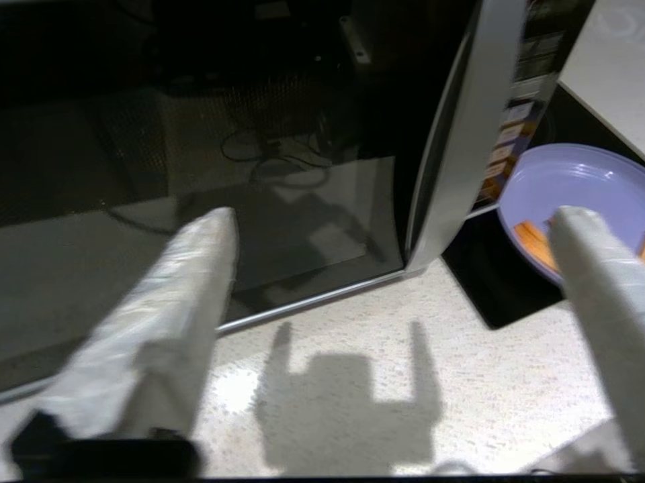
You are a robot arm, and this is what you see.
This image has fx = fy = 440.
Which lies at the greater depth: the surface at 629,100 or the surface at 281,335? The surface at 629,100.
Estimate the distance between the camera and the surface at 338,296. (in centimetres) Roughly is fine. ~38 centimeters.
Range to the surface at 591,284, in centimetres? Roughly is fine. ~10 centimeters.
What's the z-distance of the surface at 422,428 from the camera, in centimetres? Roughly is fine. ~32 centimeters.
